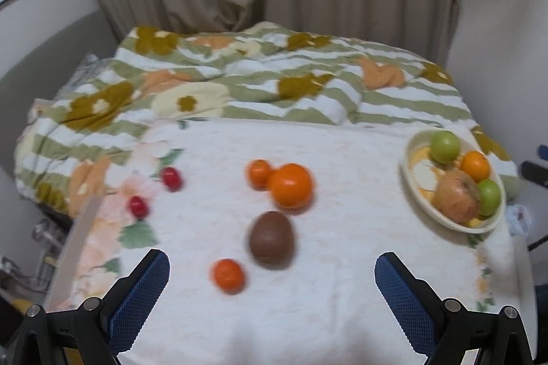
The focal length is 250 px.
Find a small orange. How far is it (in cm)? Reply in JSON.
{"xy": [291, 182], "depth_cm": 28.4}
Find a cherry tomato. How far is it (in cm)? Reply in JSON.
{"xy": [170, 175], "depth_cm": 32.2}
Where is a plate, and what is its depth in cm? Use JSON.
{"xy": [419, 170], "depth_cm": 32.8}
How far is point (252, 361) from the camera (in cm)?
19.9
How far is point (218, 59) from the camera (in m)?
0.890
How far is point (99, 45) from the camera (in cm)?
104.2
